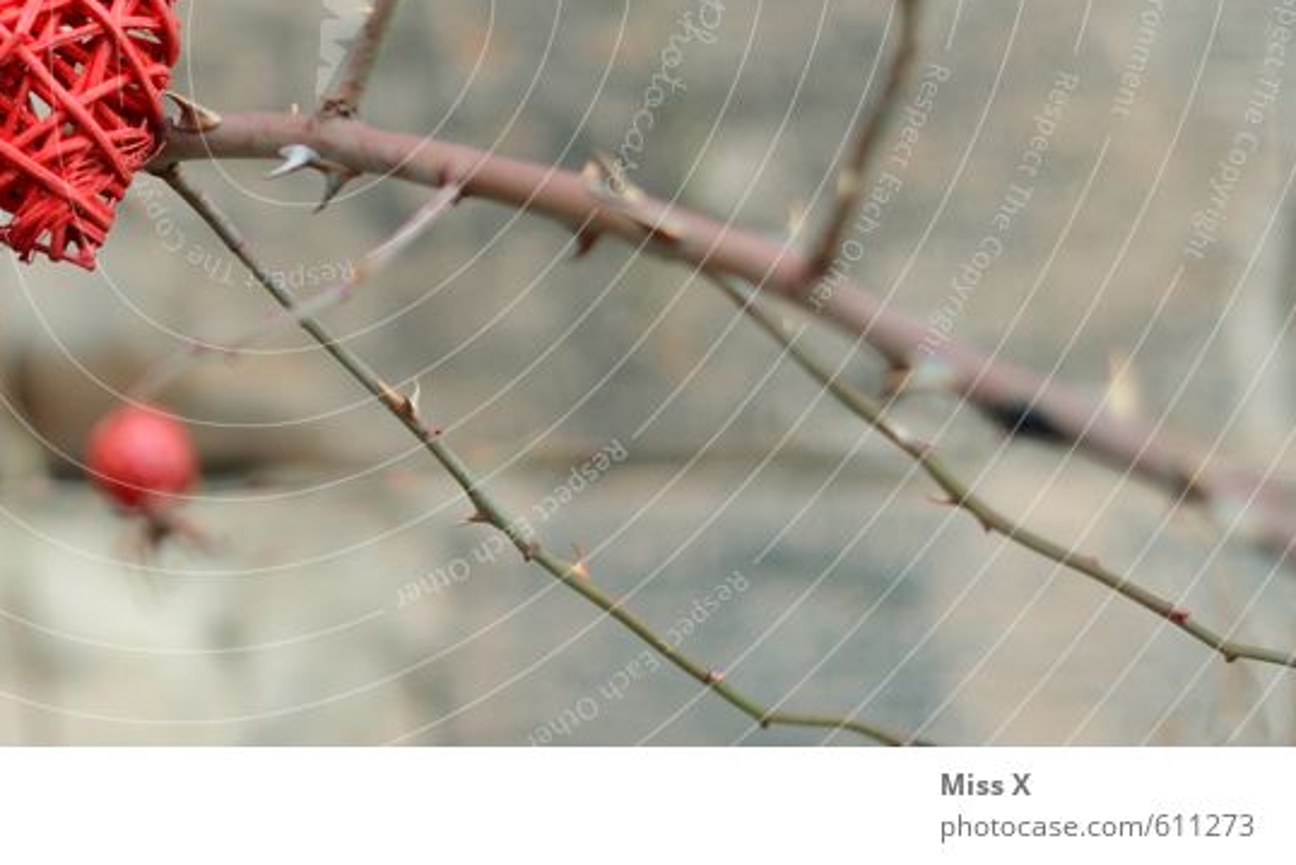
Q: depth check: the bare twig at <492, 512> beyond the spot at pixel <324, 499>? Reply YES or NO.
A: NO
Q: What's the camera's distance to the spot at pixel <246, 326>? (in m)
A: 0.499 m
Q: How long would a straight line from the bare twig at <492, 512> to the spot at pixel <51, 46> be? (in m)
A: 0.072 m
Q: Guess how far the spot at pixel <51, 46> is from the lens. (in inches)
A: 14.1 in
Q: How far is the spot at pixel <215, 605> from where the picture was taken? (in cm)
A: 50.5 cm
